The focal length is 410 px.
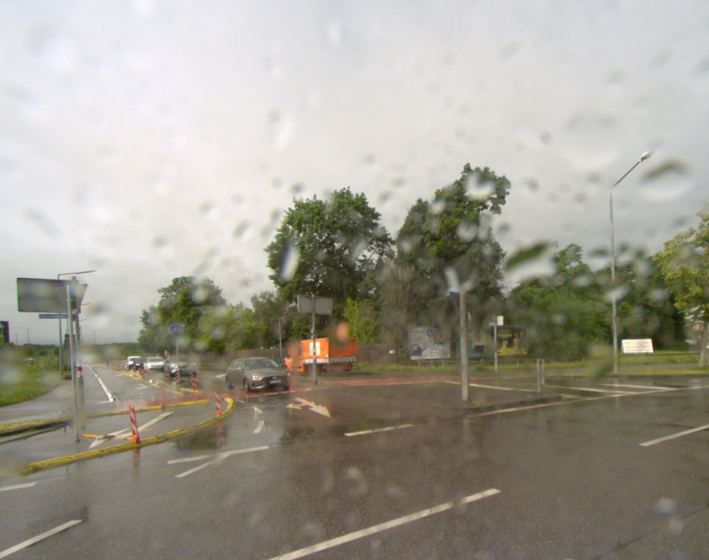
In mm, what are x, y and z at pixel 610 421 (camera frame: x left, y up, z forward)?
(-5546, -2979, 7780)

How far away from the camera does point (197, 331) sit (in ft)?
211

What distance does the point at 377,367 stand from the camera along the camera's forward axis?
31.7 m

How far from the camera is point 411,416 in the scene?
10.0m

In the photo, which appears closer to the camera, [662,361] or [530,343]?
[662,361]

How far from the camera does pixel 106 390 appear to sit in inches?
935

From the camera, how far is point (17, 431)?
11480mm

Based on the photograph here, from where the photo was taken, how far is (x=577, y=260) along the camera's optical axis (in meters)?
54.9

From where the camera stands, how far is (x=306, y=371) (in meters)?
29.0

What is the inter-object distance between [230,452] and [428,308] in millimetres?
25505

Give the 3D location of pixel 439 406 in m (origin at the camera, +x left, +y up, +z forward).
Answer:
(-2.44, -3.56, 11.16)

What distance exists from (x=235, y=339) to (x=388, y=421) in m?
53.9

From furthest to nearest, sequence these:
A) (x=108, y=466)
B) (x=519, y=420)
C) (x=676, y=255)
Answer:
(x=676, y=255), (x=519, y=420), (x=108, y=466)

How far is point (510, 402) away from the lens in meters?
10.5

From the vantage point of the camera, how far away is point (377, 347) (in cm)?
3297

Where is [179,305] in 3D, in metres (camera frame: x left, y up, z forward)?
(24.93, -4.24, 67.50)

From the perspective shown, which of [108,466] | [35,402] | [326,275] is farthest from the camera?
[326,275]

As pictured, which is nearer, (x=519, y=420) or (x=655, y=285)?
(x=519, y=420)

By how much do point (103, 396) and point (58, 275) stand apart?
21.5 metres

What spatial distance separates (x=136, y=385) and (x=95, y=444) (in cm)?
2012

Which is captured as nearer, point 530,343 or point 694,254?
point 694,254

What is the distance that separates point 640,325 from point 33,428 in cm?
6304

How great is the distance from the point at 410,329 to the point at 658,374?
54.7 ft
